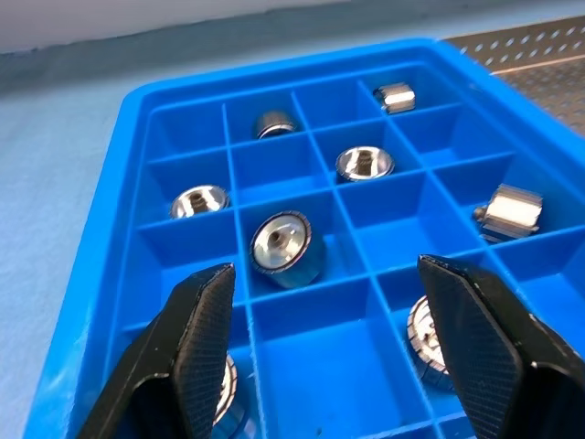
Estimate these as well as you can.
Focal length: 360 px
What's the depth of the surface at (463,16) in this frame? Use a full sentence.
The distance between the lens and the surface at (463,16) is 42.3 centimetres.
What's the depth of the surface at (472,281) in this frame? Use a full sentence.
The distance between the lens and the surface at (472,281) is 7.9 centimetres.
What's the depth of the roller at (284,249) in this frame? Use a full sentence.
The distance between the lens and the roller at (284,249) is 17.9 centimetres.
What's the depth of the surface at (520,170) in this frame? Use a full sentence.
The distance between the lens and the surface at (520,170) is 19.3 centimetres.
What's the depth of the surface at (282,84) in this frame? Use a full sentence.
The distance between the lens and the surface at (282,84) is 26.3 centimetres.
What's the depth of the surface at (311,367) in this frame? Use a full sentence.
The distance between the lens and the surface at (311,367) is 15.6 centimetres.
